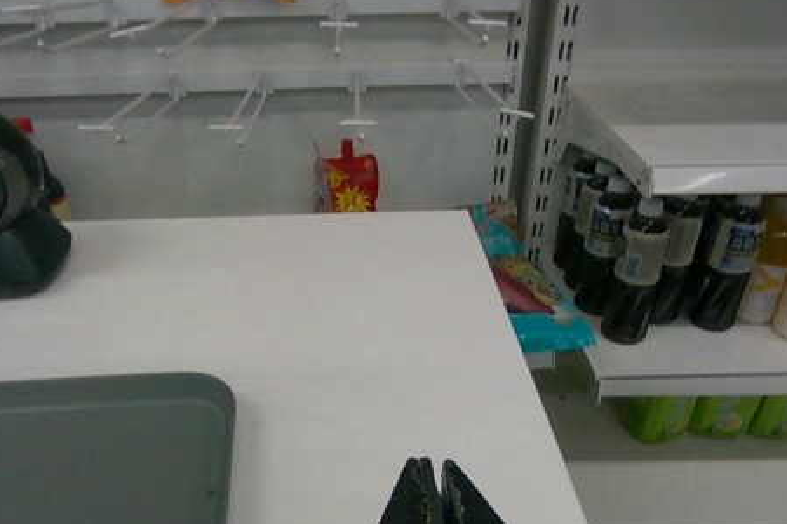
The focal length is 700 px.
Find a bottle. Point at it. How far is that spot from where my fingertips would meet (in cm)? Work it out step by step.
Where the fingertips would meet: pixel (426, 479), depth: about 10.1 cm
Bottle: pixel (730, 258), depth: about 94.9 cm
Ahead = object depth - fingertip depth = 94.9 - 10.1 = 84.8 cm
Right of the fingertips: about 48.9 cm
Down from the fingertips: about -10.8 cm
Straight-line distance = sqrt(ahead^2 + right^2 + down^2) = sqrt(84.8^2 + 48.9^2 + (-10.8)^2) = 98.5 cm
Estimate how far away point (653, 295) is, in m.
0.97
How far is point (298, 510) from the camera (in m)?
0.36
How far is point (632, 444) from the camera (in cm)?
116.0
